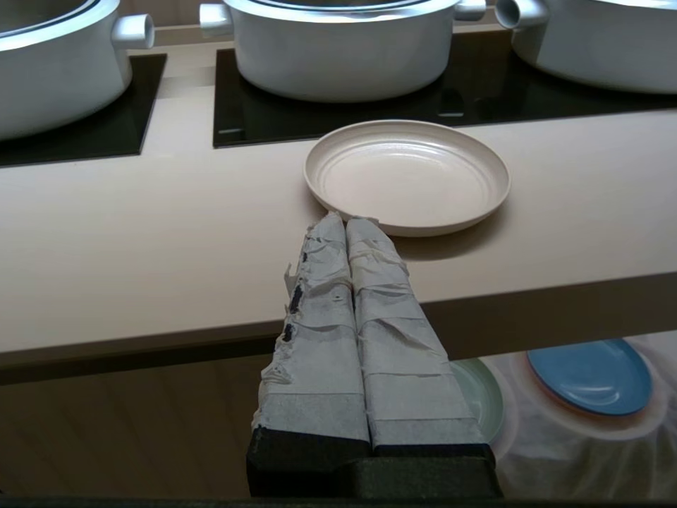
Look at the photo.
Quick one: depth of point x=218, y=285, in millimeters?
355 millimeters

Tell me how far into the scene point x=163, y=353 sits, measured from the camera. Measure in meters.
0.326 meters

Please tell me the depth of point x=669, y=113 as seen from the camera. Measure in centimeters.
61.0 centimeters

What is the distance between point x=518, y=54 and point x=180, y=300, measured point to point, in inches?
25.8 inches

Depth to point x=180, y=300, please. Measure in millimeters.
343 millimeters

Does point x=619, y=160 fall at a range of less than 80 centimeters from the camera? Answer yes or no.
yes

